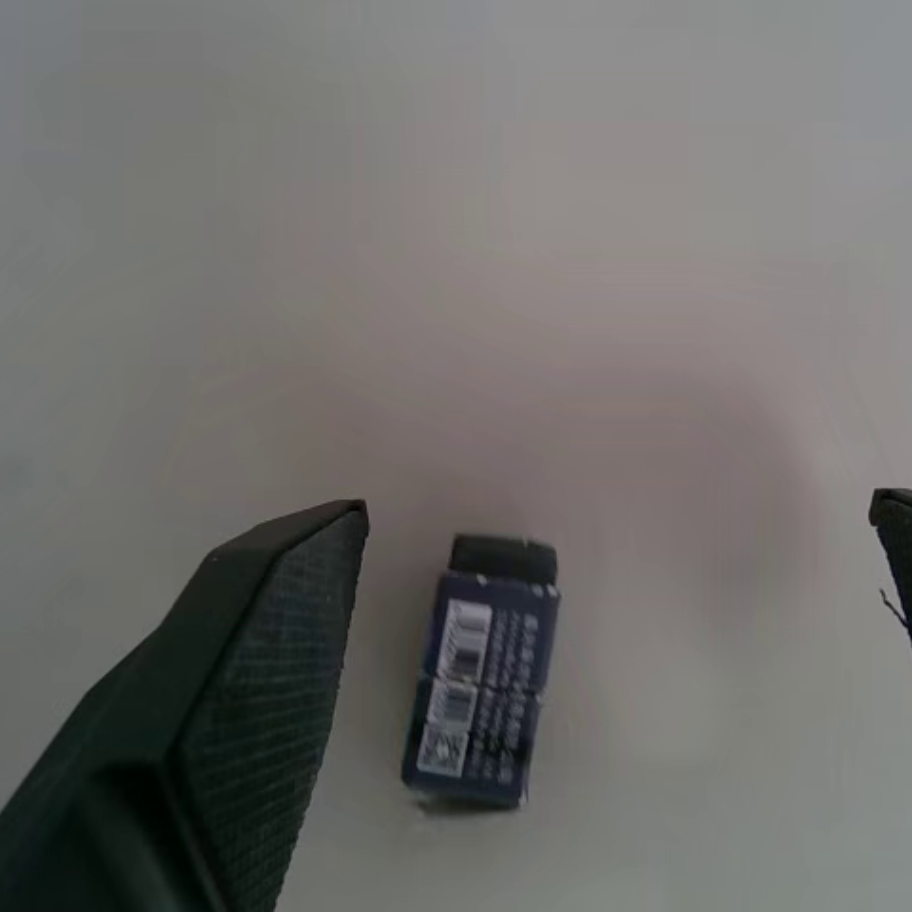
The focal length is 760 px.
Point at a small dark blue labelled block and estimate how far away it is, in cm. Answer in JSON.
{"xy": [483, 677], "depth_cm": 9.2}
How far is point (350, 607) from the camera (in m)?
0.09
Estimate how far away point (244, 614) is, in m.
0.07
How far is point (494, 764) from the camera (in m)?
0.09
